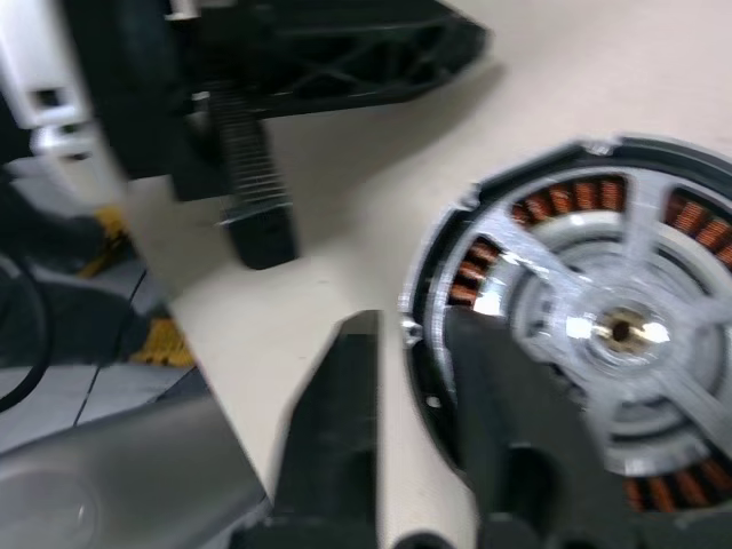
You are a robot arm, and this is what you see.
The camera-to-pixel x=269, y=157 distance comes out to 12 centimeters.
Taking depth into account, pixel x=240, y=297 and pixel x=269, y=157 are 7 centimeters apart.
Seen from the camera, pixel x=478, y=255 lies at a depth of 11 centimeters.
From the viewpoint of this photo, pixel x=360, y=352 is 8 centimeters away.
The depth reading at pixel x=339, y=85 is 12 centimeters.
